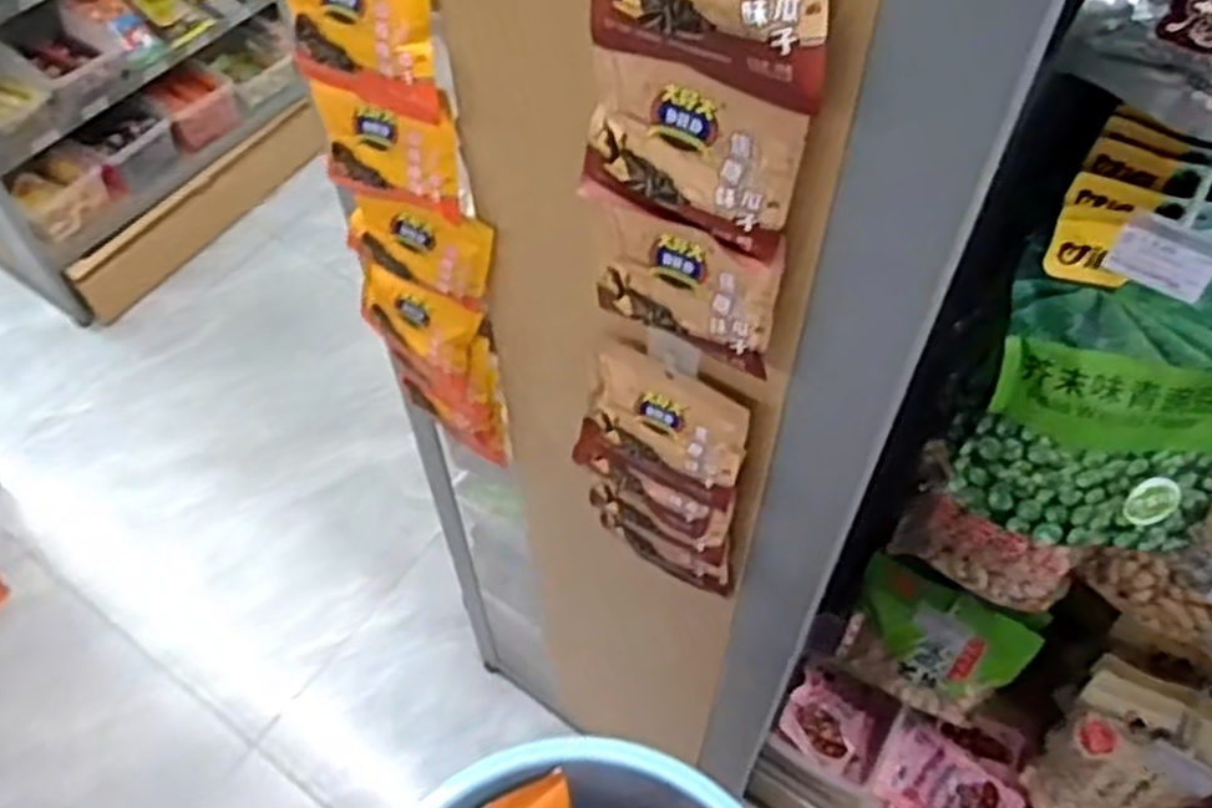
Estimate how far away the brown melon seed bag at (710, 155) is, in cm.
46.9
